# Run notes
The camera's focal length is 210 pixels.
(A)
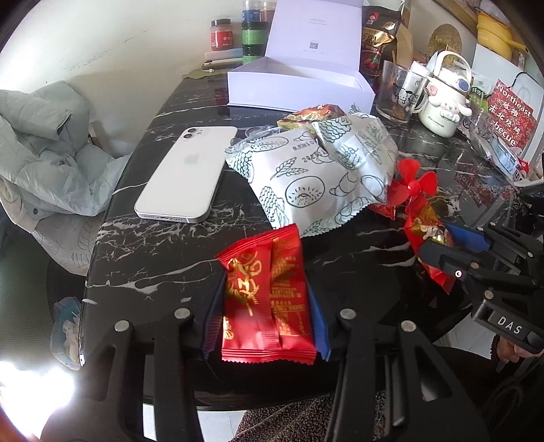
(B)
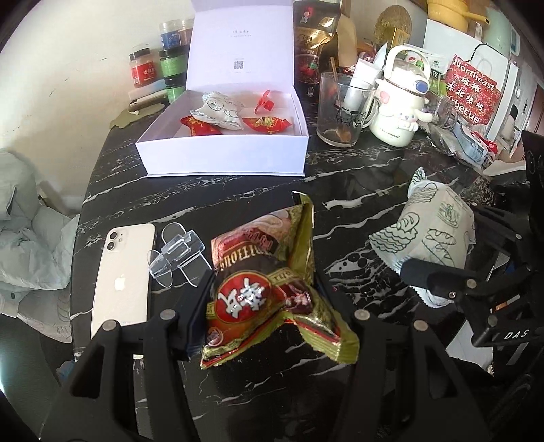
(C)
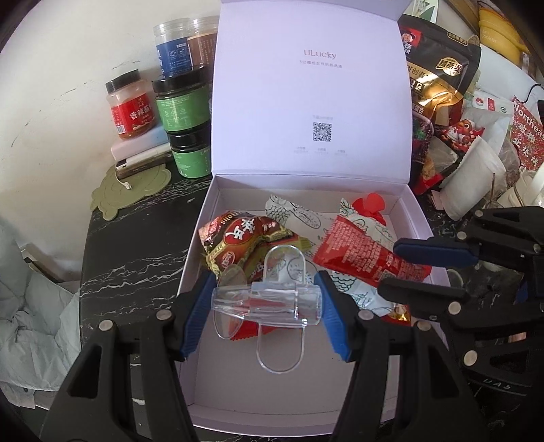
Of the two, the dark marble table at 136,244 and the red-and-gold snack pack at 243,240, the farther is the dark marble table.
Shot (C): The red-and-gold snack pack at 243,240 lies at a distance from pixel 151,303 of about 5.2 inches.
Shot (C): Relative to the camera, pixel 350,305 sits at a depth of 3.2 inches.
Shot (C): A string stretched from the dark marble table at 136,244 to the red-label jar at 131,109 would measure 8.0 inches.
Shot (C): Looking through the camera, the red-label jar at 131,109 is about 9.4 inches away.
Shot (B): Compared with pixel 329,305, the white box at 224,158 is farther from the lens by 6.9 inches.
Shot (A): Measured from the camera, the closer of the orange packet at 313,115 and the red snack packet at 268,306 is the red snack packet.
